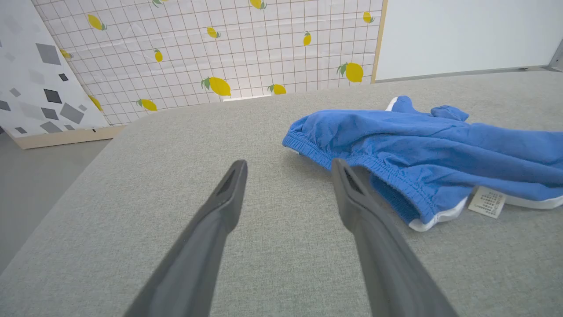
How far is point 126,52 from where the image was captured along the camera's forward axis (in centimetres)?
81.8

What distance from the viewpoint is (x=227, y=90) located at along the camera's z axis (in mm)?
944

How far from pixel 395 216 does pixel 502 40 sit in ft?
4.926

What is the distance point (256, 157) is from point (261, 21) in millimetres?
700

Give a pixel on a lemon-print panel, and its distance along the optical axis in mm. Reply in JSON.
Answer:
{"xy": [228, 53], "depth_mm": 849}

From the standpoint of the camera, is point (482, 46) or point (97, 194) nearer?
point (97, 194)

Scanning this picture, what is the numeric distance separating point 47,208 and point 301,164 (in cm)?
104.1

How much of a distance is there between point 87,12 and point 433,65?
1.559 metres

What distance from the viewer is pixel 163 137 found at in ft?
1.191

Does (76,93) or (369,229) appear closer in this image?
(369,229)

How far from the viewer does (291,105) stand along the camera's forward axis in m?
0.402

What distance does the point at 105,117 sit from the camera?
38.70 inches

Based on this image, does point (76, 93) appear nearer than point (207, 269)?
No

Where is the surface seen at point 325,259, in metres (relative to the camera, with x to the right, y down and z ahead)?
(0.040, 0.096, 0.185)

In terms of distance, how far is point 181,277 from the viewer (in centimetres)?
5.4

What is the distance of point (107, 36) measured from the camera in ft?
2.547

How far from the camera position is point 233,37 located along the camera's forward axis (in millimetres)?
817

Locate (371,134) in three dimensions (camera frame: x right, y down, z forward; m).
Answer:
(0.092, -0.016, 0.216)
